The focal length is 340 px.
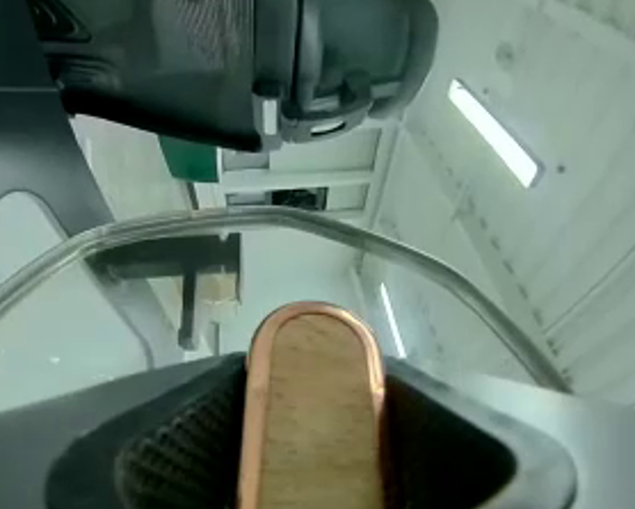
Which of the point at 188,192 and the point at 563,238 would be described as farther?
the point at 188,192

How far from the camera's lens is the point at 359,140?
4146 mm

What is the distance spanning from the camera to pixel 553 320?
218.5 cm

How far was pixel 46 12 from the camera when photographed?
28.2cm

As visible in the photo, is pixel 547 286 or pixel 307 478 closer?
pixel 307 478

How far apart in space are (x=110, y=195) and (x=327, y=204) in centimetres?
334.2

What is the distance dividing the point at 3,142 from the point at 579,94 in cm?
243.5

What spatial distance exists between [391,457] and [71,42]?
0.549m

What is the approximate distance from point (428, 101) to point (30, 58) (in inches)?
150.06

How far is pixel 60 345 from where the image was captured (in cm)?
30.7

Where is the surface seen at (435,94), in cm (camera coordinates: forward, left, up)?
(324.7, -125.6, 165.0)

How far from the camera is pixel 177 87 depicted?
1.438ft

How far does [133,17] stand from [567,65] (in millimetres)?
2348

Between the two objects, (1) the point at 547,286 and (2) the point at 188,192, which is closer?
(1) the point at 547,286

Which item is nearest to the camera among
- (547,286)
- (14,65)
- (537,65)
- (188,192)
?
(14,65)

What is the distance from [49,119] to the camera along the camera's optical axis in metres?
0.270

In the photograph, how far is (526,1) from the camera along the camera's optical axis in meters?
1.632

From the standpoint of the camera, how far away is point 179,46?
33.6cm

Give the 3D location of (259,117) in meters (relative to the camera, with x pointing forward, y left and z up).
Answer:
(0.399, 0.073, 0.169)

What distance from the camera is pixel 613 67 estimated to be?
1330 millimetres

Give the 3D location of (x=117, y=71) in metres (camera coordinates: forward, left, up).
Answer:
(0.426, 0.306, 0.265)

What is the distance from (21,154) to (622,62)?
230.9cm

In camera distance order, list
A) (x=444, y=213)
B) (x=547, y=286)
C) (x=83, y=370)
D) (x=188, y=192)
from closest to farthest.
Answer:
(x=83, y=370)
(x=547, y=286)
(x=444, y=213)
(x=188, y=192)
